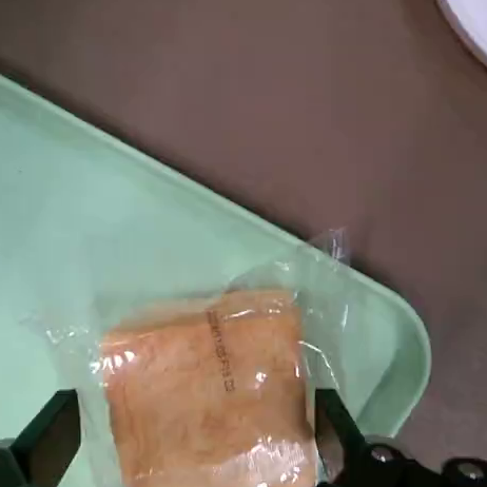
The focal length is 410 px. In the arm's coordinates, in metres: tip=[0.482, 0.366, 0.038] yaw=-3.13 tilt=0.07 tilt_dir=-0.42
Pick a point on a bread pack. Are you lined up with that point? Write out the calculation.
Bread pack: at (211, 389)
Where the gripper would land: (200, 392)
Gap right in the picture ≈ 0.005 m
Gap up in the picture ≈ 0.005 m
Picture right, in the arm's axes = (cos(yaw), sin(yaw)) = (cos(-3.13), sin(-3.13)) = (-1.000, -0.012)
Picture up, in the arm's axes = (-sin(yaw), cos(yaw)) = (0.012, -1.000)
Move = gap right × picture right + gap up × picture up = 0.005 × (-1.000, -0.012) + 0.005 × (0.012, -1.000) = (-0.005, -0.005) m
Goal = tip + move = (0.482, 0.366) + (-0.005, -0.005) = (0.477, 0.361) m
Distance to move = √((-0.005)² + (-0.005)²) = 0.007 m
Lined up (within 0.02 m)? 0.007 < 0.02, so yes
